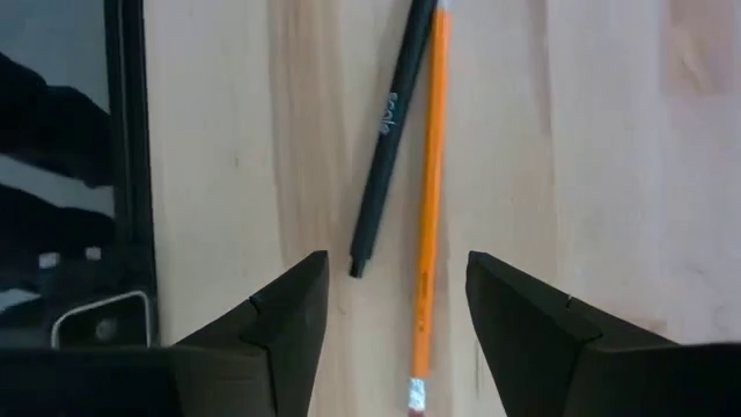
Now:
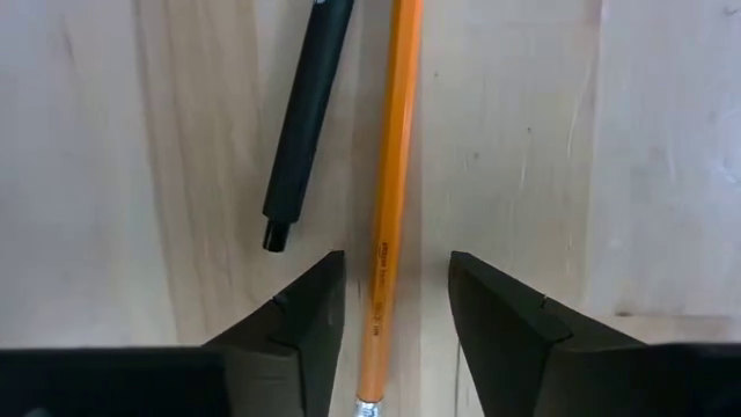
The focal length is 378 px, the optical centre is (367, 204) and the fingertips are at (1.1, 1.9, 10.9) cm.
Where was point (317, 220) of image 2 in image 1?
[382, 257]
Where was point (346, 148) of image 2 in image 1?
[399, 210]
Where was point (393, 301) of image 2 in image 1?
[431, 308]
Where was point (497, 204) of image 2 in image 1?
[498, 239]
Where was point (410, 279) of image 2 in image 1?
[441, 294]
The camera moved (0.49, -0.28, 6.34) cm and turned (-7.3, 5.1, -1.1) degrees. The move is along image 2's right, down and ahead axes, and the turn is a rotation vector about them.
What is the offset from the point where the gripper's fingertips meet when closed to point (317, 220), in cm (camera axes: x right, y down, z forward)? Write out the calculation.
Match in image 1: (382, 257)
Lens distortion: small
Without the rotation = (382, 257) rotated by (7.3, -5.1, 1.1) degrees = (348, 208)
Parallax in x = 348 - 317 = 31 px
Pixels from centre = 348 - 367 = -19 px
Depth = (focal length * move right - pixels from centre * move ahead) / parallax = (378 * 0.49 - (-19) * 6.34) / 31 = (185.22 - (-120.46)) / 31 = 305.68 / 31 = 9.9 cm
Right of the camera = (x - centre x) * depth / focal length = (317 - 367) * 9.9 / 378 = -1.3 cm
Down from the camera = (y - centre y) * depth / focal length = (220 - 204) * 9.9 / 378 = 0.4 cm
Offset = (right, down, depth) - fingertips = (-1.3, 0.4, 9.9) - (1.1, 1.9, 10.9) = (-2.4, -1.5, -1.0) cm
If I closed now, would that point be between the fingertips? maybe
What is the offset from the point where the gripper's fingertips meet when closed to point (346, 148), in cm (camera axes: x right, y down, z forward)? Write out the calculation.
Match in image 1: (399, 210)
Lens distortion: small
Without the rotation = (399, 210) rotated by (7.3, -5.1, 1.1) degrees = (366, 162)
Parallax in x = 366 - 346 = 20 px
Pixels from centre = 366 - 367 = -1 px
Depth = (focal length * move right - pixels from centre * move ahead) / parallax = (378 * 0.49 - (-1) * 6.34) / 20 = (185.22 - (-6.34)) / 20 = 191.56 / 20 = 9.6 cm
Right of the camera = (x - centre x) * depth / focal length = (346 - 367) * 9.6 / 378 = -0.5 cm
Down from the camera = (y - centre y) * depth / focal length = (148 - 204) * 9.6 / 378 = -1.4 cm
Offset = (right, down, depth) - fingertips = (-0.5, -1.4, 9.6) - (1.1, 1.9, 10.9) = (-1.6, -3.3, -1.3) cm
If I closed now, would that point be between the fingertips? no
